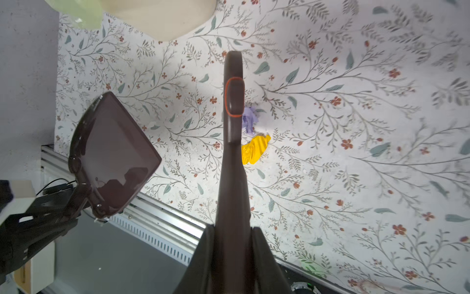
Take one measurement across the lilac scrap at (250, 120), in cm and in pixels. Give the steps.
Physical size ≈ 5.4 cm
Edge pixels: (250, 107), (250, 134)
Size in pixels = 134 - 107 = 27 px
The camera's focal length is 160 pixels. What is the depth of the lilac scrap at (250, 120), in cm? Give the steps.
Depth = focal length · physical size / size in pixels = 160 · 5.4 / 27 = 32.0 cm
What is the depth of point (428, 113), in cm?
26.2
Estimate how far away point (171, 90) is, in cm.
40.5
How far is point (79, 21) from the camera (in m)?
0.24
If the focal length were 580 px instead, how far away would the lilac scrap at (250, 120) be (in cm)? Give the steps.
Depth = focal length · physical size / size in pixels = 580 · 5.4 / 27 = 116.0 cm
